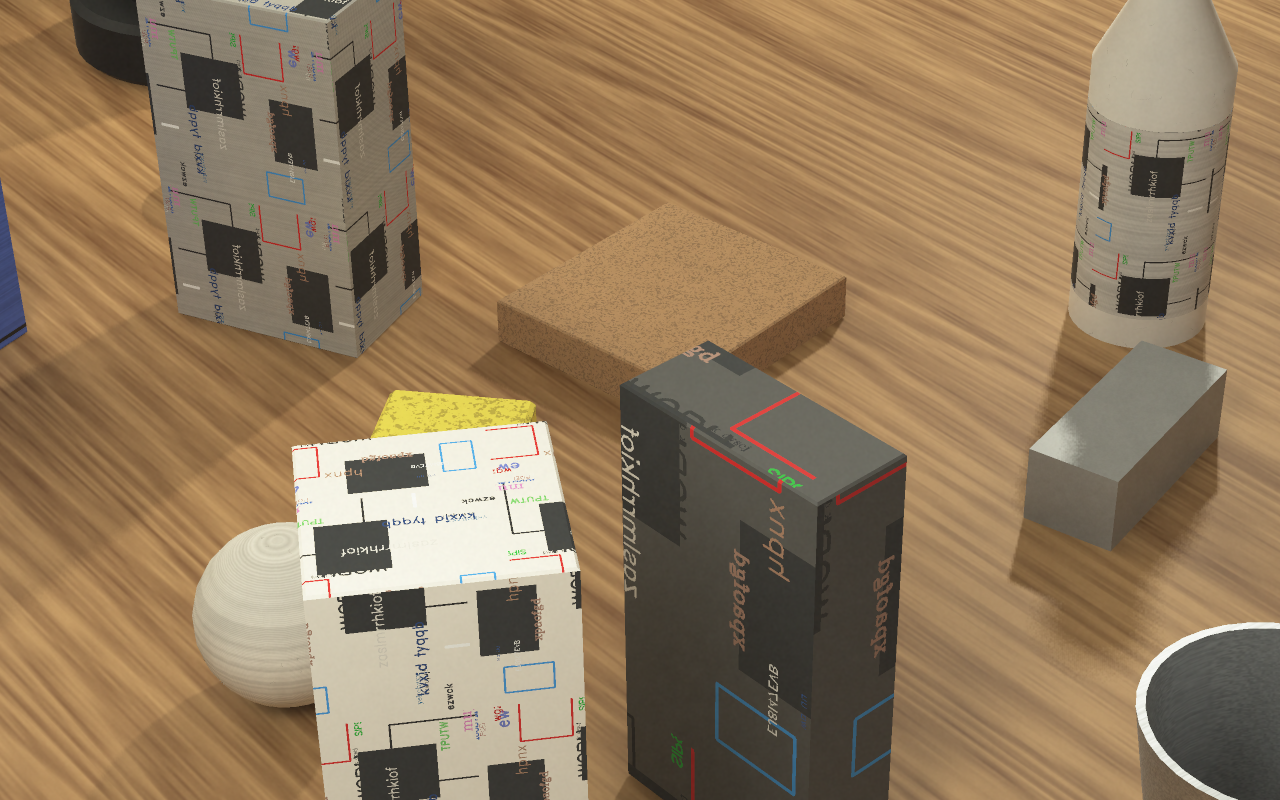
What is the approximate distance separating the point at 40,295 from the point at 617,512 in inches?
12.50

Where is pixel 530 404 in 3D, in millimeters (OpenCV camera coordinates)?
(-45, 2, 1041)

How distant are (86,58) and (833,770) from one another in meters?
0.715

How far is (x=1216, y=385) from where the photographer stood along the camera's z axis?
103.4cm

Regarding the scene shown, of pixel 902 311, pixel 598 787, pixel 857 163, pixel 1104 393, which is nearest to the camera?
pixel 598 787

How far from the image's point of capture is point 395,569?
2.150ft

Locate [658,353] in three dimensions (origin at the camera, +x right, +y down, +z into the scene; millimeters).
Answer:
(8, -20, 1077)

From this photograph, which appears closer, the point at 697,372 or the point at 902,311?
the point at 697,372

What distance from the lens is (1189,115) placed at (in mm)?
1051

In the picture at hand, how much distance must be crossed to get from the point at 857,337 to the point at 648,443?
0.342 meters

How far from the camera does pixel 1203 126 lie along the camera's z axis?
105.7 cm

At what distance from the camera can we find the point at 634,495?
0.818 meters

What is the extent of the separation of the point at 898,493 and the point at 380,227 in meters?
0.402

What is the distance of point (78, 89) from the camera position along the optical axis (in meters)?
1.337

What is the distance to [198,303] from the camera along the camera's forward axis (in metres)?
1.141

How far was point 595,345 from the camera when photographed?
1083mm

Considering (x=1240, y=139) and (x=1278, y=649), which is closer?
(x=1278, y=649)
